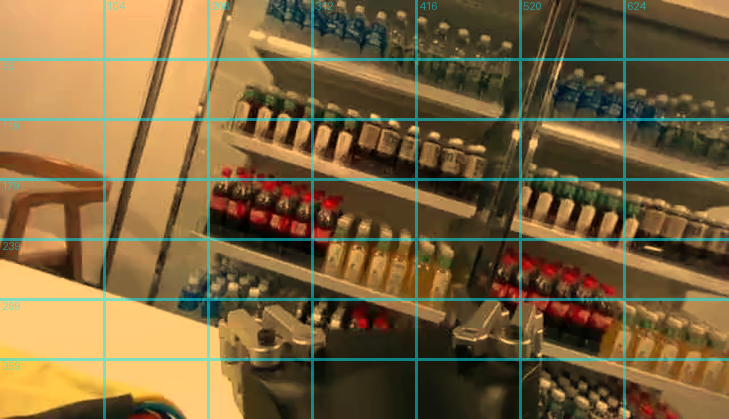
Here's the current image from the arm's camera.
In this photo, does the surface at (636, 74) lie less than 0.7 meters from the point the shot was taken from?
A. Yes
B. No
B.
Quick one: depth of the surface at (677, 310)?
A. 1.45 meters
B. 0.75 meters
A.
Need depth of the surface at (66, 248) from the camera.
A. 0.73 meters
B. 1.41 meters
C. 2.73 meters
B.
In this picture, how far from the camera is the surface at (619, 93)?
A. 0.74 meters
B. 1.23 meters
B.
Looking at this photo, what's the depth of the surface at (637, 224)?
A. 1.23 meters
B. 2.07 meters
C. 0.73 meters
A.
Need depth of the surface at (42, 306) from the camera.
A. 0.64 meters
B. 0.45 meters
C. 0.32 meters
B.
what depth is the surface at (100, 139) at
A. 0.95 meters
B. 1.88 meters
B.
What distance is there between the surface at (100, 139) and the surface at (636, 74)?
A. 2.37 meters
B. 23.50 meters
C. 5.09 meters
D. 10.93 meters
A.
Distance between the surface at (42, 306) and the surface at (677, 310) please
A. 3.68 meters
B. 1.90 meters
B.
